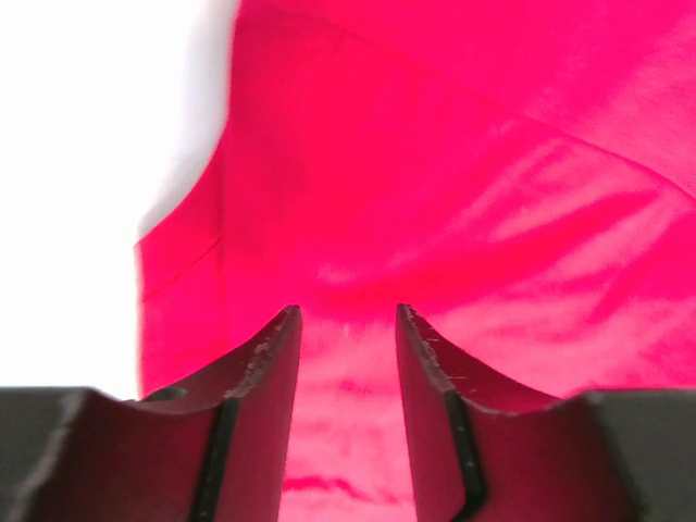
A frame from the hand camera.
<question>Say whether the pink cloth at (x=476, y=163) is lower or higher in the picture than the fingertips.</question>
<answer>The pink cloth at (x=476, y=163) is higher in the picture.</answer>
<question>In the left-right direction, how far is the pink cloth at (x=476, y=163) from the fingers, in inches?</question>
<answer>From here, 2in right.</answer>
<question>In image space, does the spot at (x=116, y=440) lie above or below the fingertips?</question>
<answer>In the 2D image, the spot at (x=116, y=440) is below the fingertips.</answer>
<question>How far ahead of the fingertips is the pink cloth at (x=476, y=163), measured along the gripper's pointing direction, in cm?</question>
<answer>Roughly 4cm.</answer>
